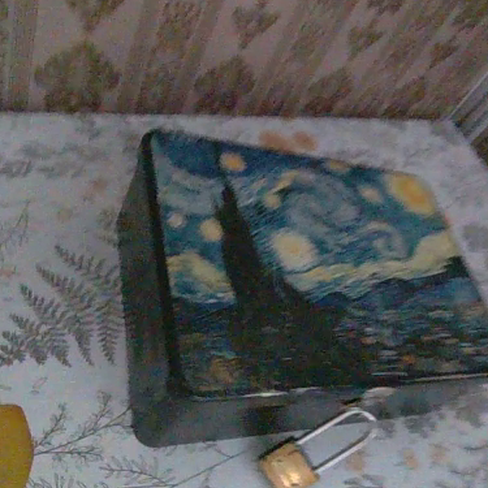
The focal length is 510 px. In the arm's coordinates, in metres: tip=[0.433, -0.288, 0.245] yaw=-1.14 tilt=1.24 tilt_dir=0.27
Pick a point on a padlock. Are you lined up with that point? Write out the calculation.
Padlock: pixel (292, 467)
Going straight down, the gripper lands: below the image
Offset right in the image ≈ 0.100 m
Offset up in the image ≈ 0.067 m
Image right, in the arm's axes = (cos(yaw), sin(yaw)) = (cos(-1.14), sin(-1.14)) = (0.418, -0.909)
Image up, in the arm's axes = (-sin(yaw), cos(yaw)) = (0.909, 0.418)
Move = offset right × image right + offset up × image up = 0.100 × (0.418, -0.909) + 0.067 × (0.909, 0.418) = (0.103, -0.063) m
Target = tip + move = (0.433, -0.288) + (0.103, -0.063) = (0.536, -0.351) m
Length of the move = √(0.103² + (-0.063)²) = 0.121 m
Lined up (within 0.02 m)? 0.121 ≥ 0.02, so no
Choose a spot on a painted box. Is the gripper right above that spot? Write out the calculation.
Painted box: pixel (309, 268)
Going straight down, the gripper lands: below the image
Offset right in the image ≈ 0.081 m
Offset up in the image ≈ 0.162 m
Image right, in the arm's axes = (cos(yaw), sin(yaw)) = (cos(-1.14), sin(-1.14)) = (0.418, -0.909)
Image up, in the arm's axes = (-sin(yaw), cos(yaw)) = (0.909, 0.418)
Move = offset right × image right + offset up × image up = 0.081 × (0.418, -0.909) + 0.162 × (0.909, 0.418) = (0.181, -0.006) m
Target = tip + move = (0.433, -0.288) + (0.181, -0.006) = (0.614, -0.294) m
Length of the move = √(0.181² + (-0.006)²) = 0.181 m
Lined up (within 0.02 m)? 0.181 ≥ 0.02, so no
